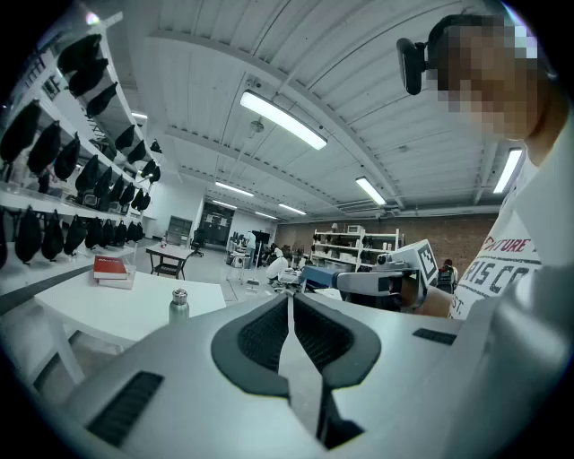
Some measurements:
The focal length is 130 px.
the point at column 314, row 259/the point at column 242, row 112 farther from lens = point at column 314, row 259
distance from camera to the point at column 307, row 200 (meters) = 4.78
depth of the point at column 394, row 140 (meters) = 1.52
the point at column 167, row 194 observed depth (meters) = 4.10
dist the point at column 314, row 259 to the point at column 307, row 200 (meters) = 2.19
the point at column 167, row 194 / the point at column 216, row 122 distance (meters) = 4.13
